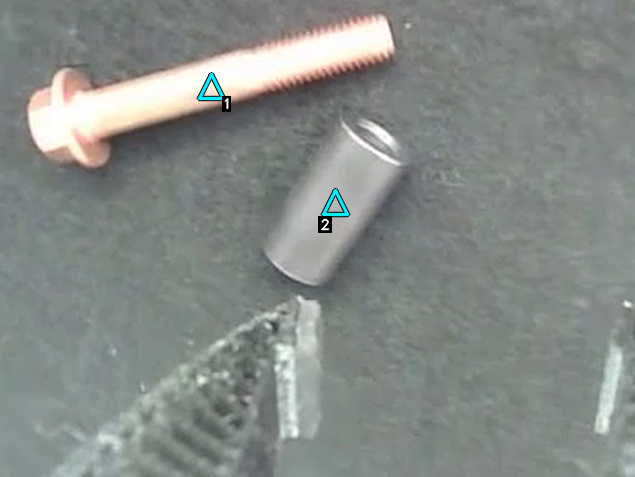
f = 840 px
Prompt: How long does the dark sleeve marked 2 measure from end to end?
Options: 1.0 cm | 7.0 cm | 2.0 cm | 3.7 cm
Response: 3.7 cm

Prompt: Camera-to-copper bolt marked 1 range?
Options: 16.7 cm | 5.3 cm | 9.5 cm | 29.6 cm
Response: 16.7 cm

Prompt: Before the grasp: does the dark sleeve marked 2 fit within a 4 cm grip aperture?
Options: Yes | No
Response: Yes

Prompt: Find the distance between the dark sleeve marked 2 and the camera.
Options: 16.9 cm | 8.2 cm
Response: 16.9 cm

